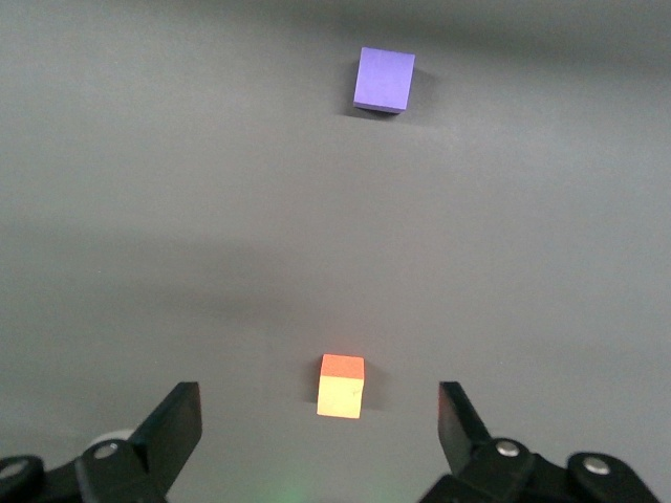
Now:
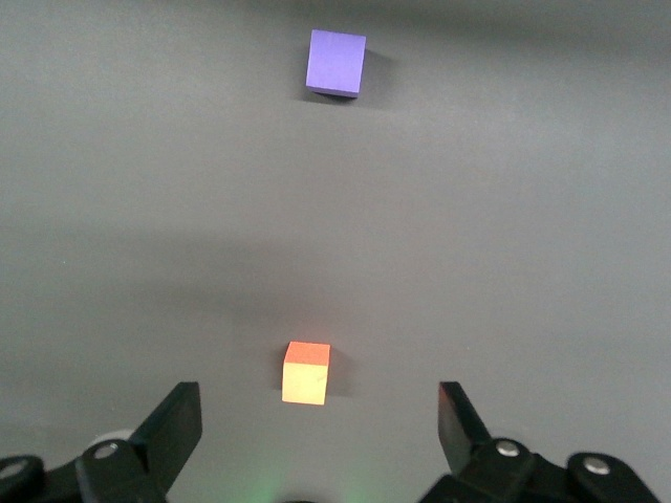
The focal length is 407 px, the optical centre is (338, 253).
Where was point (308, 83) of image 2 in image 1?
[356, 99]
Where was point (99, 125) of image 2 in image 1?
[140, 136]
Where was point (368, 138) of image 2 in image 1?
[409, 154]
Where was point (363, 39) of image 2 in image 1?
[412, 57]
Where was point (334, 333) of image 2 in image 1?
[368, 346]
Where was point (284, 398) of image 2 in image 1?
[319, 412]
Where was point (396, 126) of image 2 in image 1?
[437, 142]
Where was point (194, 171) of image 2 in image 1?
[234, 183]
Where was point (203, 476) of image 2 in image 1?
[231, 488]
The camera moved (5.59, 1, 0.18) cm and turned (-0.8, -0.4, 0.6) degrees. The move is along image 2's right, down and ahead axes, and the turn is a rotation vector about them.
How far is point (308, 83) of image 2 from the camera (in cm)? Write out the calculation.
In image 1: (356, 99)
Lens distortion: small
Corrected for the turn = (356, 99) rotated by (0.8, 0.4, -0.6) degrees = (357, 92)
Shift in x = 357 - 308 = 49 px
Pixels from centre = 357 - 338 = 19 px
Depth = (focal length * move right - pixels from centre * move ahead) / shift = (407 * 5.59 - 19 * 0.18) / 49 = (2275.13 - 3.42) / 49 = 2271.71 / 49 = 46.4 cm
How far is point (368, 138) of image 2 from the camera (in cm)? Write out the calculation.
In image 1: (409, 154)
Lens distortion: small
Corrected for the turn = (409, 154) rotated by (0.8, 0.4, -0.6) degrees = (411, 147)
Shift in x = 411 - 368 = 43 px
Pixels from centre = 411 - 338 = 73 px
Depth = (focal length * move right - pixels from centre * move ahead) / shift = (407 * 5.59 - 73 * 0.18) / 43 = (2275.13 - 13.14) / 43 = 2261.99 / 43 = 52.6 cm
